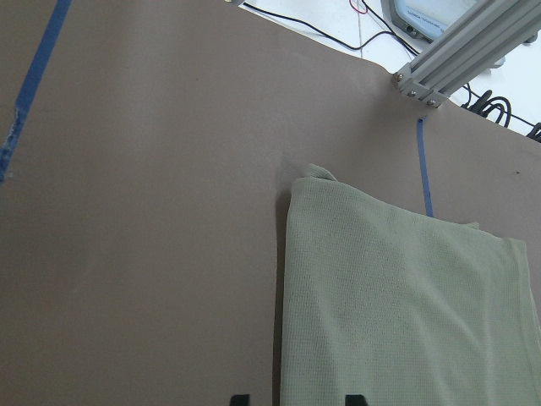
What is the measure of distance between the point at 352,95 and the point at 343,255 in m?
0.199

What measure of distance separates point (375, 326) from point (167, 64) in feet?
0.982

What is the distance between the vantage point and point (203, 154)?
33.8 cm

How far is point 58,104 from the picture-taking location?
297 mm

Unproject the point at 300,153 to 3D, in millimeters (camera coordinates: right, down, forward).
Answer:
(29, -51, 387)

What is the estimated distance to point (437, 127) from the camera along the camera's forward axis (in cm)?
50.6

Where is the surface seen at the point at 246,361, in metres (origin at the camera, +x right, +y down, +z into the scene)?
(-0.018, 0.115, 0.289)

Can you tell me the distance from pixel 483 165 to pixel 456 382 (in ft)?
0.951

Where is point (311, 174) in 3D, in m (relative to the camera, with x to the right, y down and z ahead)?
(0.039, -0.030, 0.382)

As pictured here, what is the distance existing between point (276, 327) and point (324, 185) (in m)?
0.143

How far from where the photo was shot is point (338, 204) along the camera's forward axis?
38.2cm

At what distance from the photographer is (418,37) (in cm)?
75.9

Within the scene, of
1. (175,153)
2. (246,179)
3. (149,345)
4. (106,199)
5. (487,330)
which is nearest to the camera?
(149,345)

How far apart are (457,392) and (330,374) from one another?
0.144 meters

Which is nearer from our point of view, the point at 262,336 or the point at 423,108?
the point at 262,336

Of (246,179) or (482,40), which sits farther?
(482,40)

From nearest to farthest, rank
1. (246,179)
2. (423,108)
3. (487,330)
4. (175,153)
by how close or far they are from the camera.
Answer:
(175,153) → (246,179) → (487,330) → (423,108)

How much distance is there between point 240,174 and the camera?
0.347m

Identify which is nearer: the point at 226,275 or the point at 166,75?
the point at 226,275

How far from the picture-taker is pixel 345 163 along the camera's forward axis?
16.10 inches

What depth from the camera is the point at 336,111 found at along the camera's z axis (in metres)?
0.432

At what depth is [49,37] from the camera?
31.4 centimetres

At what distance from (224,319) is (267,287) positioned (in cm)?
4.5
